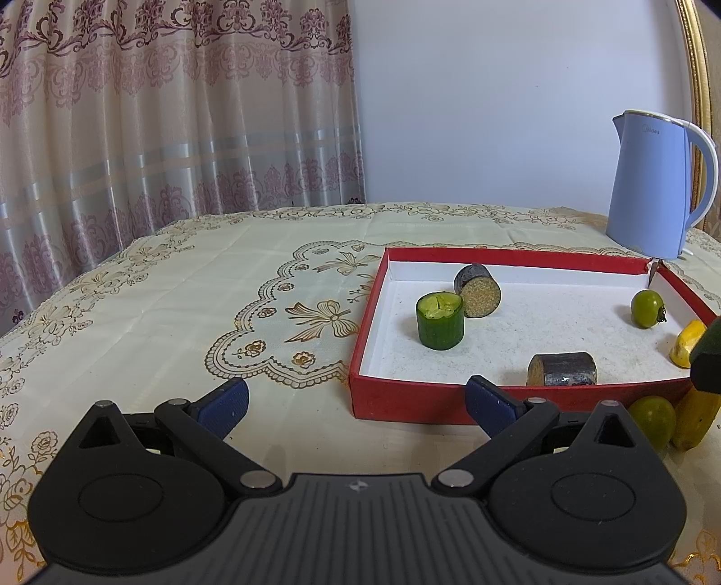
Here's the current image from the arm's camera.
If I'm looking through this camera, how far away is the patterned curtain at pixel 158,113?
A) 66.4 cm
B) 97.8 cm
A
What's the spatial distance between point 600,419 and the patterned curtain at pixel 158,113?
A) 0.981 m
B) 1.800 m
A
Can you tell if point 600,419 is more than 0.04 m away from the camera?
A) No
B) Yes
B
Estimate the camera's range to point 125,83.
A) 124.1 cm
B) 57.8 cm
B
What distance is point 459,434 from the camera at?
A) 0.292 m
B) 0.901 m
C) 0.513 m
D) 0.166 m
D
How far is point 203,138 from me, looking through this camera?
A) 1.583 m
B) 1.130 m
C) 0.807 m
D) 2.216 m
C
